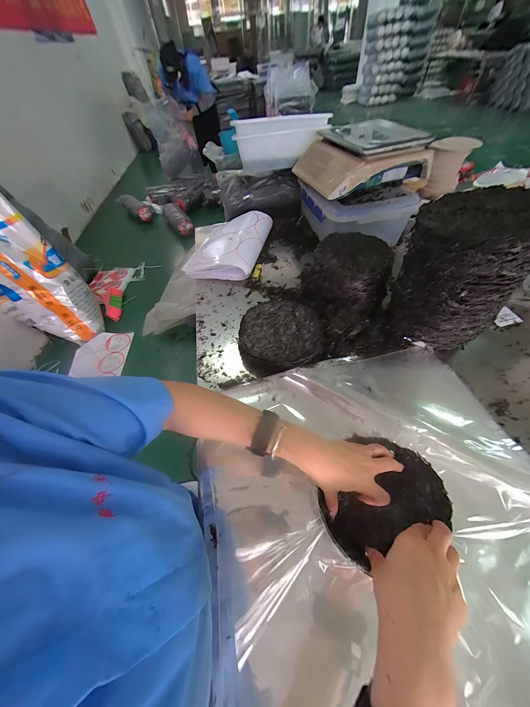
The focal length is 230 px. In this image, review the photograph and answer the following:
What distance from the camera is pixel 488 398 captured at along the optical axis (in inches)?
18.77

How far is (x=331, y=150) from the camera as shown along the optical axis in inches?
26.79

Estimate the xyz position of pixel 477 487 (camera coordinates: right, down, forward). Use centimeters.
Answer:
(34.0, 21.4, 36.1)

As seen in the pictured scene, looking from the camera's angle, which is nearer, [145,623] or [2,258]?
[145,623]

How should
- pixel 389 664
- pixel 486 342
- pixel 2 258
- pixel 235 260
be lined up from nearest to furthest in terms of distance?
1. pixel 389 664
2. pixel 486 342
3. pixel 235 260
4. pixel 2 258

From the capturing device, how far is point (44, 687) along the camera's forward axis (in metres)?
0.12

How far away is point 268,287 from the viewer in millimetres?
718

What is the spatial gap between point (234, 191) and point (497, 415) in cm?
108.9

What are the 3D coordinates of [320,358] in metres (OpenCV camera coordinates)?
(0.132, 0.012, 0.538)

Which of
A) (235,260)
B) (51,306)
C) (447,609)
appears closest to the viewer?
(447,609)

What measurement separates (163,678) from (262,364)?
42.1 centimetres

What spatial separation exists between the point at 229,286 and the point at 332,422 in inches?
20.79

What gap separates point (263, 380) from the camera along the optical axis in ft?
1.68

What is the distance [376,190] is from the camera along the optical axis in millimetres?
727

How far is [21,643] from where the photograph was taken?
0.435ft

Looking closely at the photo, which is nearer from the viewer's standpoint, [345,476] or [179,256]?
[345,476]

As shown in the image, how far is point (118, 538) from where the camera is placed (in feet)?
0.65

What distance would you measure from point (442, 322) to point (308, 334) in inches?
10.66

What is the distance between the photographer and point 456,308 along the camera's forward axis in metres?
0.43

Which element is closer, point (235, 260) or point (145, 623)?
point (145, 623)

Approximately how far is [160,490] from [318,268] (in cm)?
56.9

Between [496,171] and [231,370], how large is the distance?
1.55 m

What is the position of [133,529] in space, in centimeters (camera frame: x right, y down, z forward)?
(-12.3, 16.5, 21.2)
